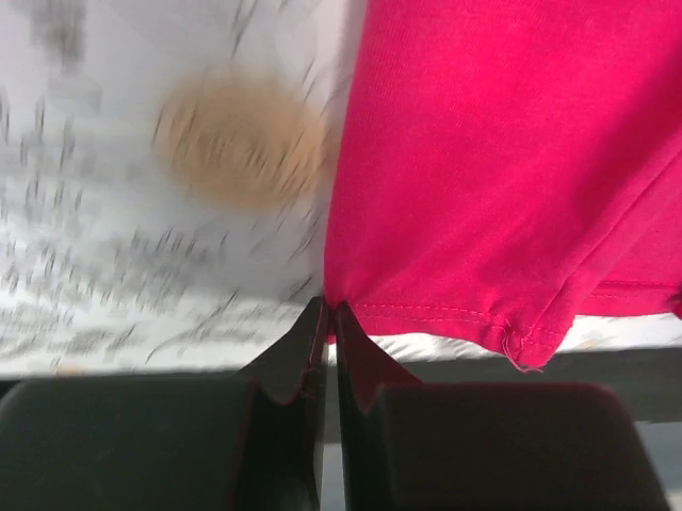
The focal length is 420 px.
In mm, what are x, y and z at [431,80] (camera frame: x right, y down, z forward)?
(21, -39, 90)

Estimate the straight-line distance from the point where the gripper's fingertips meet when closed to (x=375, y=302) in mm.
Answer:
17

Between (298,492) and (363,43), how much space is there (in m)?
0.083

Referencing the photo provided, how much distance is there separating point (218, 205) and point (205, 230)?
0.035 ft

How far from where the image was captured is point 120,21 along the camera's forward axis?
76mm

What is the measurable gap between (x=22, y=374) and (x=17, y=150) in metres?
0.126

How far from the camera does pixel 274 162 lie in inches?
4.07

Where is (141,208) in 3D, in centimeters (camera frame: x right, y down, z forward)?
(-5.1, -1.4, 11.1)

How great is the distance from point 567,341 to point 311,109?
173 mm

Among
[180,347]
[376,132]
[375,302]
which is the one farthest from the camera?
[180,347]

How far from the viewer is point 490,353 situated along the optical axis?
0.199 metres

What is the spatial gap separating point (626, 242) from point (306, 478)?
127mm

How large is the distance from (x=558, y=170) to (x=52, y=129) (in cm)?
12.6

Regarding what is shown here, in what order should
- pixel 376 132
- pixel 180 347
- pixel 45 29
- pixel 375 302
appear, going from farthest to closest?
1. pixel 180 347
2. pixel 375 302
3. pixel 376 132
4. pixel 45 29

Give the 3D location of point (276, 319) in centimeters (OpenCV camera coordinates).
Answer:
(-2.1, 2.3, 16.0)

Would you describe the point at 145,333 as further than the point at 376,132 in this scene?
Yes

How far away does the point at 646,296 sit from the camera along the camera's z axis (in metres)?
0.162

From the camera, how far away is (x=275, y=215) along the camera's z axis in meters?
0.117

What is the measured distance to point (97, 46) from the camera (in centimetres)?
7.8

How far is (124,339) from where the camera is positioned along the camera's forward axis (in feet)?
0.528

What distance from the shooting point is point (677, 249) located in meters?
0.144

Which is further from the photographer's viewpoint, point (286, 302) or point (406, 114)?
point (286, 302)

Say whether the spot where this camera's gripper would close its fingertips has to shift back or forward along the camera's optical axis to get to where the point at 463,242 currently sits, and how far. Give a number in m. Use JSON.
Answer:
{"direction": "back", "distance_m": 0.020}

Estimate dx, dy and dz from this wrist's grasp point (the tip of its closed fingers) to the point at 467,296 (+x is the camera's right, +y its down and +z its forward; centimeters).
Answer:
(5.0, -0.5, 0.3)

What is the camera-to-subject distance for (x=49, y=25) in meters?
0.075

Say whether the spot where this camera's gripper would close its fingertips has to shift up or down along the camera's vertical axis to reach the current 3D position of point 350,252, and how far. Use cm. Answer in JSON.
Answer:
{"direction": "up", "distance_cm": 2.0}
